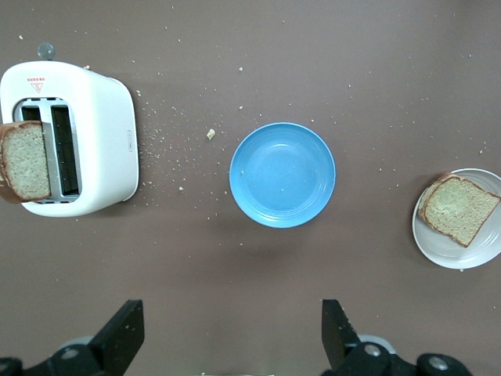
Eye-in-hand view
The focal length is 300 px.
Of the toaster at (84, 109) and the blue plate at (282, 168), which one is farther from the camera?
Answer:
blue plate
I need the width of the blue plate at (282, 168). Use mm. Number only.
Answer:
197
Could you work out the distance between the toaster at (84, 109) and the blue plate at (282, 168) in mm? Number only.
Answer:
342
